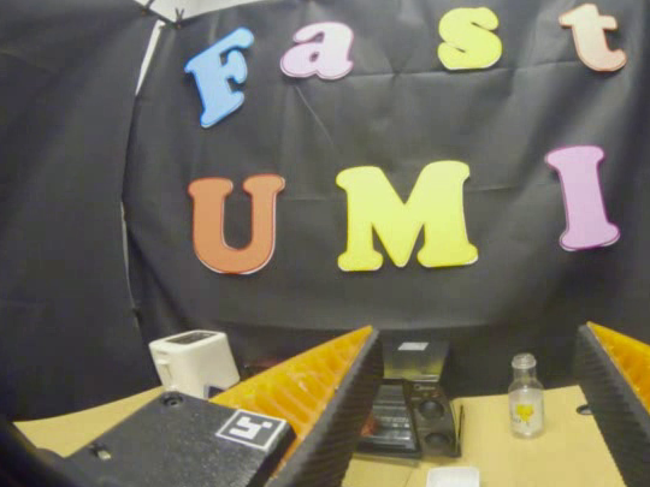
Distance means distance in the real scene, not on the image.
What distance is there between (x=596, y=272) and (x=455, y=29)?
37.04 inches

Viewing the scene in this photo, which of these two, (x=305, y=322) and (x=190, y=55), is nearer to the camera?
(x=305, y=322)

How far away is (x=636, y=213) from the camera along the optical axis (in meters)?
0.768

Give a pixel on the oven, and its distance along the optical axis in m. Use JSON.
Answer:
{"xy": [417, 413], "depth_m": 0.536}

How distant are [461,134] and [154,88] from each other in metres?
1.133

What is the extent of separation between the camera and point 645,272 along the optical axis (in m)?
0.749

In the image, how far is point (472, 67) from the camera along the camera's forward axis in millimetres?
968

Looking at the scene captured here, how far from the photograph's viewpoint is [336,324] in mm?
1036

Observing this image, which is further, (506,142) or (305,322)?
(305,322)

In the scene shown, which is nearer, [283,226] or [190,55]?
[283,226]

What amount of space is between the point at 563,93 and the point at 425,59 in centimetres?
43.9

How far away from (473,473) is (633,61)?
127.6 cm

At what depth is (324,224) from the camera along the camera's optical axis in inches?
41.94

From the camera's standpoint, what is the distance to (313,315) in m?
1.058

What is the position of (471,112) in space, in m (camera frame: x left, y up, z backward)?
(-0.394, 0.414, -0.965)

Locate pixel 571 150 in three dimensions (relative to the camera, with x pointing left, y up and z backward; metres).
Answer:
(-0.636, 0.269, -0.840)

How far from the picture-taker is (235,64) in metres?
1.192

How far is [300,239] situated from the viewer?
1084 millimetres
